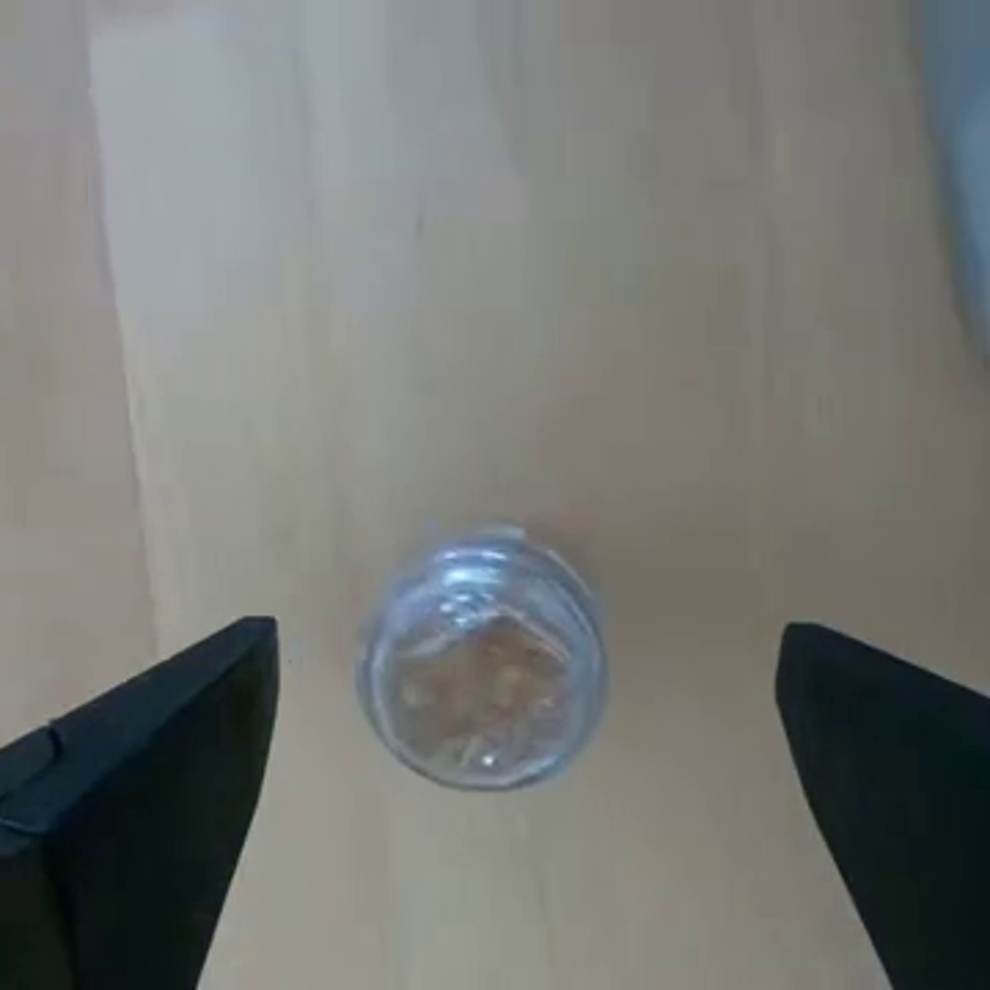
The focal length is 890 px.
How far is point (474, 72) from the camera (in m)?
0.184
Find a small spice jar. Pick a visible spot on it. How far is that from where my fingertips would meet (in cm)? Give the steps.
Where the fingertips would meet: pixel (525, 659), depth ~ 11.0 cm
Small spice jar: pixel (479, 675), depth ~ 13.2 cm
Forward = object depth - fingertip depth = 13.2 - 11.0 = 2.2 cm
Right of the fingertips ~ -0.5 cm
Down from the fingertips ~ 0.6 cm
Straight-line distance = sqrt(forward**2 + right**2 + down**2) = sqrt(2.2**2 + (-0.5)**2 + 0.6**2) = 2.3 cm
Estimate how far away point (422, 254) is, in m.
0.187
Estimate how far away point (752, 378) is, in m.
0.180
